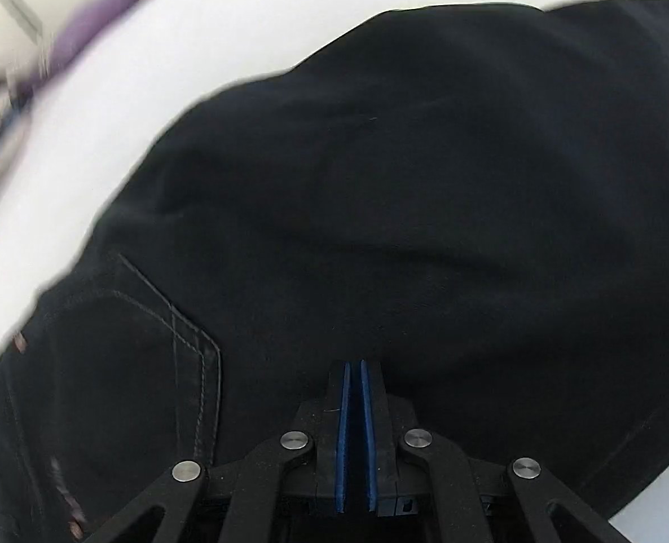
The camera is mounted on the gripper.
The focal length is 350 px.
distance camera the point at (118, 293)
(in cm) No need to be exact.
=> Somewhere near 19 cm.
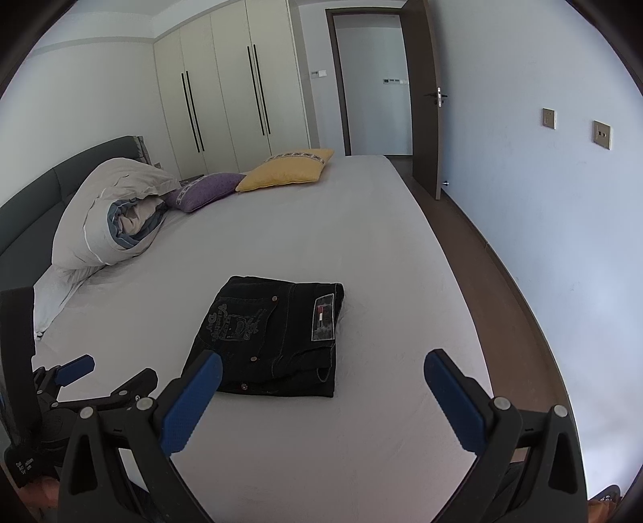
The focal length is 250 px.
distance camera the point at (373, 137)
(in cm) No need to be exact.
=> Somewhere near 331 cm.
